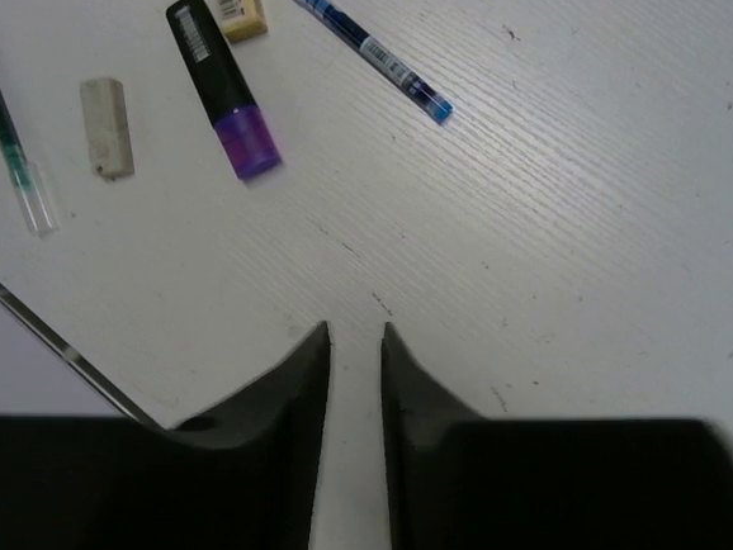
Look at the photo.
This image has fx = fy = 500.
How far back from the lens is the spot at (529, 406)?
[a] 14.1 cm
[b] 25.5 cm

[b]

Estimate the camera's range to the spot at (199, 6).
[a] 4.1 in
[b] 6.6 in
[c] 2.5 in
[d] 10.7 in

[d]

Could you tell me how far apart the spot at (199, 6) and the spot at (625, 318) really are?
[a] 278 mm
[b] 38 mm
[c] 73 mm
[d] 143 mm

[a]

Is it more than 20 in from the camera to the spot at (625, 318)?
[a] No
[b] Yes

[a]

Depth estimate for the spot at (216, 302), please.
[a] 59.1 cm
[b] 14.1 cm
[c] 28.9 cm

[c]

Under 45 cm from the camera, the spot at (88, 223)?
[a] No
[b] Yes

[b]

